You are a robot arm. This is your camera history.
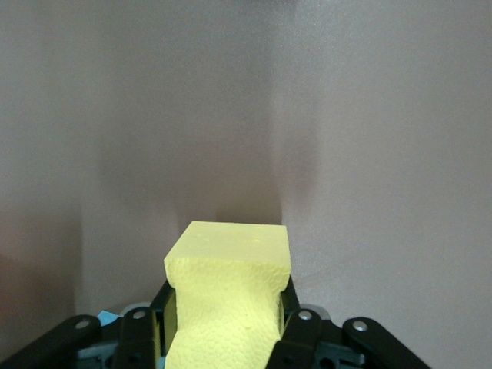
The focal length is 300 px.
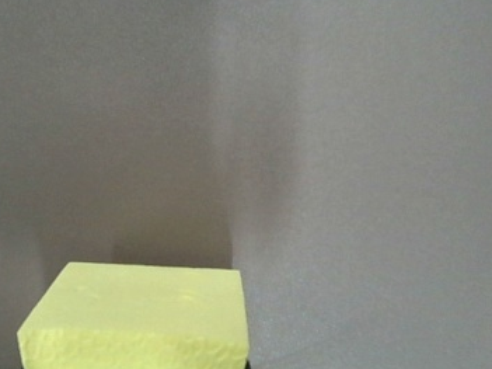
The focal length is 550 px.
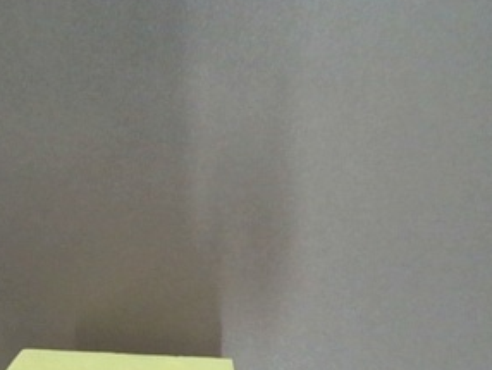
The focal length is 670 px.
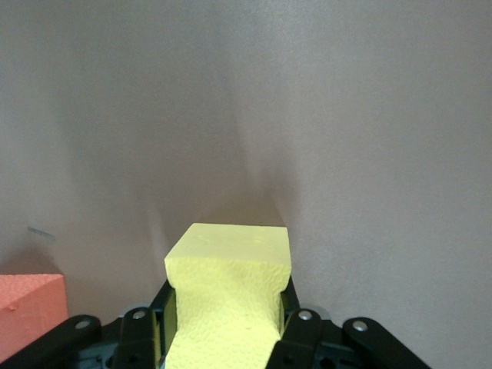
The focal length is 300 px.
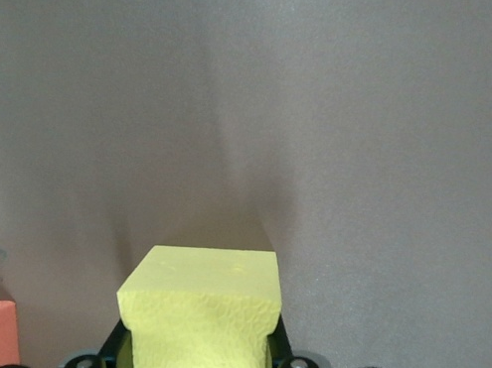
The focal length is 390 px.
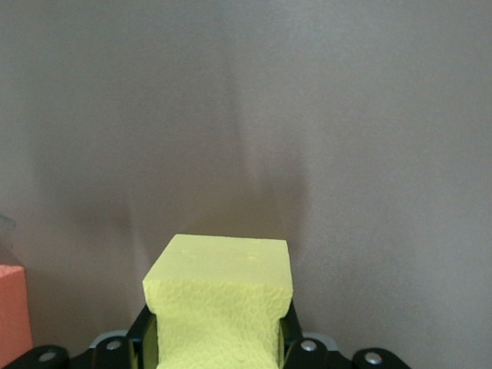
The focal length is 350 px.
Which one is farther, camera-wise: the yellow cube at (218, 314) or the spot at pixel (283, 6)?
The farther one is the spot at pixel (283, 6).
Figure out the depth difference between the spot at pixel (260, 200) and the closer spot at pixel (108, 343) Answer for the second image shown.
It's 7.3 centimetres deeper.
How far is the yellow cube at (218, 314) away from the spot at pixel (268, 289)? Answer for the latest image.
Straight line: 2.2 centimetres.
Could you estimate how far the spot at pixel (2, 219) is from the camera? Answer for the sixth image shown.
I'd estimate 19.5 centimetres.
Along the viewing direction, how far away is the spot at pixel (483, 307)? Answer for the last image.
Its depth is about 19.0 centimetres.
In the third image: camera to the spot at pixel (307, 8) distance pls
The camera is 20.2 centimetres from the spot at pixel (307, 8).
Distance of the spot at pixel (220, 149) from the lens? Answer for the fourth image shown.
It's 18.8 centimetres away.
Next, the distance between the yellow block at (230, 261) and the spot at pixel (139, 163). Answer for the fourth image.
I get 9.8 centimetres.
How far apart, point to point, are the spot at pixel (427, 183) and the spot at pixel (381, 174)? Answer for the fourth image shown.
Somewhere around 2.9 centimetres.
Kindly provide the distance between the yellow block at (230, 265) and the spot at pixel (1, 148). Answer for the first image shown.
About 19.0 centimetres, straight-line.
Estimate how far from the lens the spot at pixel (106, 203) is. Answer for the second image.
It's about 19.7 centimetres away.
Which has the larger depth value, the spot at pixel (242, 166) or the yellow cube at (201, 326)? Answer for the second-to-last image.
Probably the spot at pixel (242, 166).
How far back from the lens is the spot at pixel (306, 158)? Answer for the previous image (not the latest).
Its depth is about 18.8 centimetres.
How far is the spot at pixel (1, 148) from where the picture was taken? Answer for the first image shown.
Maybe 20.5 centimetres.
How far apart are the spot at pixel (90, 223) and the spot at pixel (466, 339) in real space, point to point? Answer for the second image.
Estimated: 14.8 centimetres.
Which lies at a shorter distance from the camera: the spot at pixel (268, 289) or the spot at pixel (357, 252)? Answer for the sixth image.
The spot at pixel (268, 289) sits closer.
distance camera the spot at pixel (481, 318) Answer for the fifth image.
Depth: 19.3 centimetres.
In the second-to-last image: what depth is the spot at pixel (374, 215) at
Estimated at 19.0 centimetres.
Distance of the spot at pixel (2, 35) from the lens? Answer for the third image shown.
19.2 centimetres or so.
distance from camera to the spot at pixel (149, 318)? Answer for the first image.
Its depth is about 11.4 centimetres.
